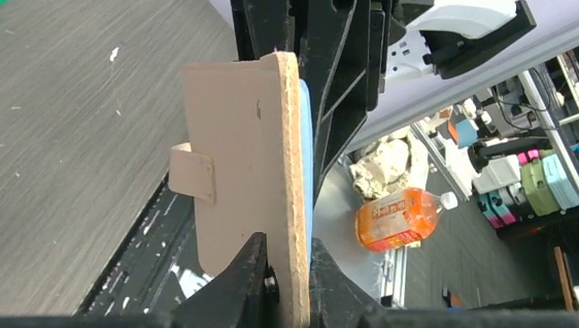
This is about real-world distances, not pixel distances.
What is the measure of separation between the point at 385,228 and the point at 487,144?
0.748 metres

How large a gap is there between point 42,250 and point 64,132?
0.139 metres

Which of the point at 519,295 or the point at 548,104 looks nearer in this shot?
the point at 548,104

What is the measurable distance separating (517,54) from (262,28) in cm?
74.5

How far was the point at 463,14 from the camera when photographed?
0.413m

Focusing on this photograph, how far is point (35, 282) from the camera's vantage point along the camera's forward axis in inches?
16.56

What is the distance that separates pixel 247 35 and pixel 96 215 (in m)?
0.384

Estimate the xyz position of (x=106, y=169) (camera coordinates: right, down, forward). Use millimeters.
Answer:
(-218, 7, 530)

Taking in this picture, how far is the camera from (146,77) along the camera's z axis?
2.089 ft

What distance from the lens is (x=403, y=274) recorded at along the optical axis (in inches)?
39.35

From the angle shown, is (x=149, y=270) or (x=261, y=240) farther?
(x=149, y=270)

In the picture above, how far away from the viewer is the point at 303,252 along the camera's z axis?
0.106 metres

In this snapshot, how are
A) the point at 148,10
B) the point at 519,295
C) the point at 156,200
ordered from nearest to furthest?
the point at 156,200
the point at 148,10
the point at 519,295

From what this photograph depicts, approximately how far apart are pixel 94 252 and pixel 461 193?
50.37 inches

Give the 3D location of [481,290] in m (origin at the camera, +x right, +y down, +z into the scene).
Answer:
(1.704, 1.121, 3.876)

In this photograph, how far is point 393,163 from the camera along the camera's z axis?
3.229 ft

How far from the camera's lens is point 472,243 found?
4.138 meters

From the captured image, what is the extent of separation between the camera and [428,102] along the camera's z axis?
2.859ft

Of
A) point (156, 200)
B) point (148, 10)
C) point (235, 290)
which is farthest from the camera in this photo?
point (148, 10)

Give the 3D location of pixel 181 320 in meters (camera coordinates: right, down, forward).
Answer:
(-0.018, 0.027, 0.074)

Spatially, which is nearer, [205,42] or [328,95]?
[328,95]

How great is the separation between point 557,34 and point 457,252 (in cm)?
332.4

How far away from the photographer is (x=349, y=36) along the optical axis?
0.189m
